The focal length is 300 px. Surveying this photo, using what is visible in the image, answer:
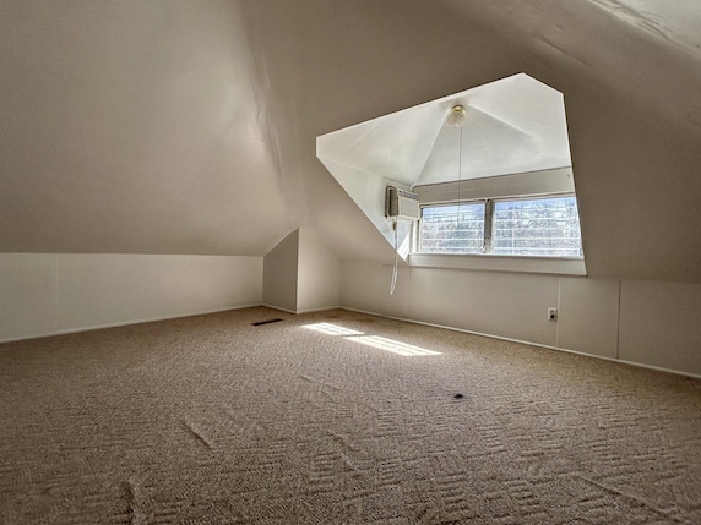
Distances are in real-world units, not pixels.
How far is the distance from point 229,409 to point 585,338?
2960 mm

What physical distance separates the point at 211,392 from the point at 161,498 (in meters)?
0.83

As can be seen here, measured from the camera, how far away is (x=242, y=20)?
2001 millimetres

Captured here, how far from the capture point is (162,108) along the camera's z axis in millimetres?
2240

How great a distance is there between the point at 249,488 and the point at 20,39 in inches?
98.4

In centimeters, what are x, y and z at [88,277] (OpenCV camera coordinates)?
(-273, 15, 323)

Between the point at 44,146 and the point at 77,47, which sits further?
the point at 44,146

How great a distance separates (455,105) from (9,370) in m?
4.05

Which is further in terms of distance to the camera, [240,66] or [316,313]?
[316,313]

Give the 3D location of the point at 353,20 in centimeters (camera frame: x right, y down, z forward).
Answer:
(2, -137, 165)

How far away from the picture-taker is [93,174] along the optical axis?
2.45 m

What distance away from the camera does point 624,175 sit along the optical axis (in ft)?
5.77

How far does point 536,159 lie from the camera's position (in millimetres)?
2842

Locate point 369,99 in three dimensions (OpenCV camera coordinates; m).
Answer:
(0.14, -1.16, 2.09)

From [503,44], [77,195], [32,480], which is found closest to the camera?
[32,480]

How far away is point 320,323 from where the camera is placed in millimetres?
3716

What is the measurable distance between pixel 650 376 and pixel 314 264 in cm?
362

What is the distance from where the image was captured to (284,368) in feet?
7.48

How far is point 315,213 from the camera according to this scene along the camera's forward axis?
12.3ft

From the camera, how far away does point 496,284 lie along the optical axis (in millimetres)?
3163

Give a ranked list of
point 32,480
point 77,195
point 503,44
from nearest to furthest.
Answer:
point 32,480, point 503,44, point 77,195

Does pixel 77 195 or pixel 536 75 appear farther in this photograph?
pixel 77 195

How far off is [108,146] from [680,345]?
4658mm
